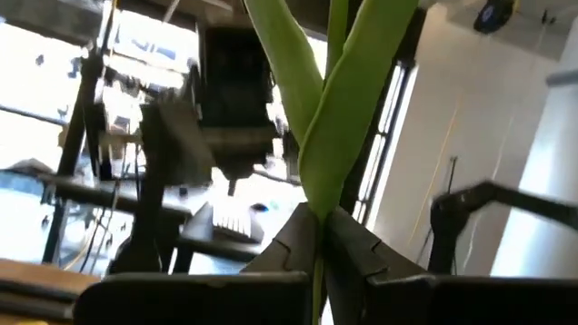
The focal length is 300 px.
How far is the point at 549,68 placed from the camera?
2.31m

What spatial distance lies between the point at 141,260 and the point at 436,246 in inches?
23.17

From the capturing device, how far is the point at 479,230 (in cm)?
255.3

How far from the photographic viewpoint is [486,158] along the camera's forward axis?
245.6 centimetres

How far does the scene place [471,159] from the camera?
247.4cm

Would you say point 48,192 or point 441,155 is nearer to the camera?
point 48,192

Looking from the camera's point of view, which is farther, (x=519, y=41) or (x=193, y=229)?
(x=519, y=41)

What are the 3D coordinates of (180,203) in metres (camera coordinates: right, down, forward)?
(-0.345, 0.131, 0.934)

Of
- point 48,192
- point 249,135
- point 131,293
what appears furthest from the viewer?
point 48,192

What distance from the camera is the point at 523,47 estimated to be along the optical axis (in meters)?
2.31

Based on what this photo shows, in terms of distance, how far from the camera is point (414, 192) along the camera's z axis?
2.58 m

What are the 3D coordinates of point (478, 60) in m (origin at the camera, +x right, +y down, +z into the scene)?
(1.547, -0.835, 2.368)

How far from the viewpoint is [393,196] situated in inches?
102.90

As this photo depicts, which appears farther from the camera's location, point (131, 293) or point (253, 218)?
point (253, 218)

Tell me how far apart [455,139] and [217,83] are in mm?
2692

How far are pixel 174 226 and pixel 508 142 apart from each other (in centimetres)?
269.0

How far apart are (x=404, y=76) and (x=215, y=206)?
2095 millimetres

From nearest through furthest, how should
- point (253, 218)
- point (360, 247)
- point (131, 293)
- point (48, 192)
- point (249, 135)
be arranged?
point (131, 293) → point (360, 247) → point (249, 135) → point (48, 192) → point (253, 218)

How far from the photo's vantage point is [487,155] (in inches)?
96.52

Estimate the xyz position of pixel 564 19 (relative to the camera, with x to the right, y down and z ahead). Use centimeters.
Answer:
(197.9, -102.7, 208.4)

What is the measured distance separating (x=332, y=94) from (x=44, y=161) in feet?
7.29

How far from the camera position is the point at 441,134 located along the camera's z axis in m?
2.48

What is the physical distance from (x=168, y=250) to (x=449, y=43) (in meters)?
2.56
